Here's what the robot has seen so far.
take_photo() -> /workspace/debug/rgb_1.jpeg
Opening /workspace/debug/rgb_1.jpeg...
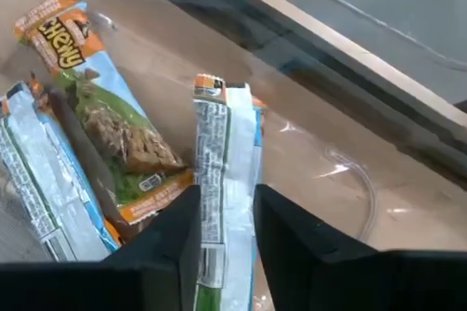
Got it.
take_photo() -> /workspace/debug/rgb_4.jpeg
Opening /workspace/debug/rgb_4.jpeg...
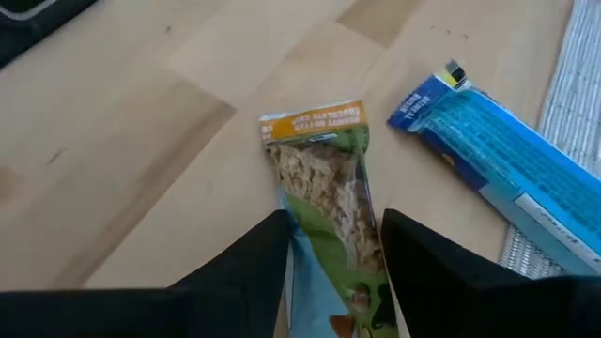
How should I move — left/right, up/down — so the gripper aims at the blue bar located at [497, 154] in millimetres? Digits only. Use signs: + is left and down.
-62, -21
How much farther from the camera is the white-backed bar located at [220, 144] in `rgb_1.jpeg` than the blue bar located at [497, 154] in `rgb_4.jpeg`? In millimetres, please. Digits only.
30
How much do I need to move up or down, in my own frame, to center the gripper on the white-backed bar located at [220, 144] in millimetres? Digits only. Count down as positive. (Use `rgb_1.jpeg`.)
-5
